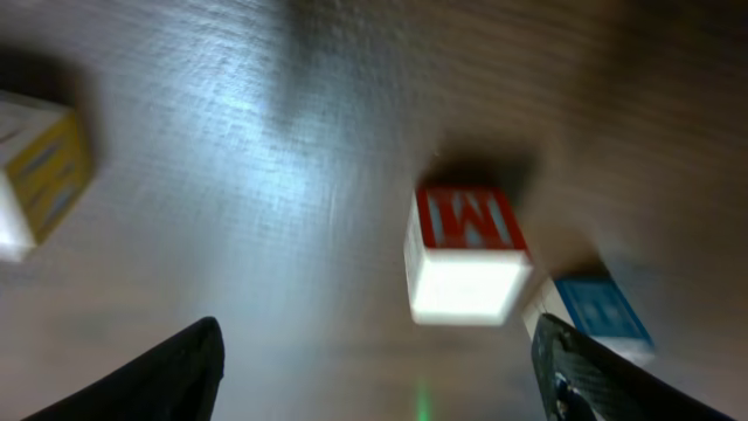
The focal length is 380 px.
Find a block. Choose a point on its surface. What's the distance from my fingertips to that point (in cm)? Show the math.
Where the fingertips would meet: at (369, 348), depth ≈ 9.5 cm
Block: at (44, 168), depth ≈ 9.6 cm
Forward = object depth - fingertip depth = 9.6 - 9.5 = 0.1 cm
Right of the fingertips ≈ -8.3 cm
Down from the fingertips ≈ -4.5 cm
Distance = √(forward² + right² + down²) = √(0.1² + (-8.3)² + (-4.5)²) = 9.4 cm
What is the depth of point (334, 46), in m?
0.092
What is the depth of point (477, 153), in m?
0.114
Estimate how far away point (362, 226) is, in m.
0.133
